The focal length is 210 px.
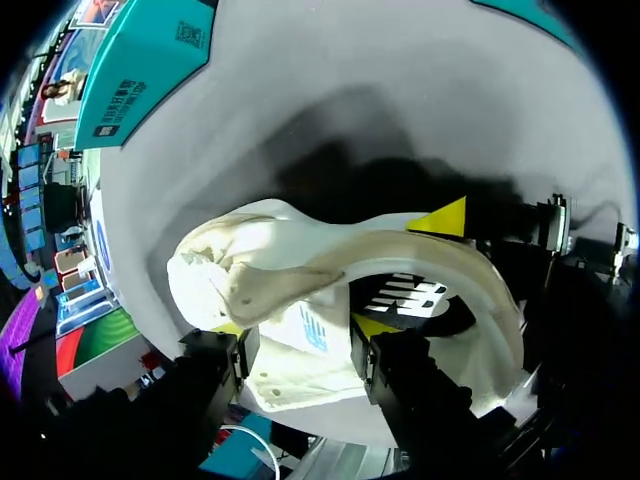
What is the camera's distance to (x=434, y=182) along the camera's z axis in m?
0.129

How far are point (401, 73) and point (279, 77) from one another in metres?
0.107

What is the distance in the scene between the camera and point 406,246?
0.082 metres

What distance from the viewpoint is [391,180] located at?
0.465 ft

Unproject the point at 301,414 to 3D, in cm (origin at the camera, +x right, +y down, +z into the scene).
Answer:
(-1.9, 29.6, 26.6)

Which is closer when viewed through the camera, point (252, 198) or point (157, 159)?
point (252, 198)

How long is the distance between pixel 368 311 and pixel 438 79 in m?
0.180

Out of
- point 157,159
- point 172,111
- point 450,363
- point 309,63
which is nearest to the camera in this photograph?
point 450,363

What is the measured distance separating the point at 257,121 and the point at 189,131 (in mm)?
113

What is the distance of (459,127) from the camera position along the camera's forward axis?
0.110 meters

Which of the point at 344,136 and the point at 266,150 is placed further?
the point at 266,150

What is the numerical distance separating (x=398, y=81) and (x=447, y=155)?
6.7 cm

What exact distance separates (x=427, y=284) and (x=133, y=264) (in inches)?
23.53

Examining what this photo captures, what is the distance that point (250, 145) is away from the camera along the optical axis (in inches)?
7.04

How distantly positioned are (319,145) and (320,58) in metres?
0.085

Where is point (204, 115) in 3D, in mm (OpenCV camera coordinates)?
(-126, -145, 193)

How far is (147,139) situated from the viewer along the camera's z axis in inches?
10.00

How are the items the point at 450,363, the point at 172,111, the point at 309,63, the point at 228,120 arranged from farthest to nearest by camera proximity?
the point at 172,111 > the point at 228,120 > the point at 309,63 > the point at 450,363

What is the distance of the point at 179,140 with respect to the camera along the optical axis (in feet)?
0.715

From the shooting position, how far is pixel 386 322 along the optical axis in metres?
0.126

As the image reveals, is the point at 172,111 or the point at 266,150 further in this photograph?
the point at 172,111

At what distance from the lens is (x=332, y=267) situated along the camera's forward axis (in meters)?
0.081

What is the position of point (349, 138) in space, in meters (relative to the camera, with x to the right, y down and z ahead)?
(0.028, -0.076, 0.145)
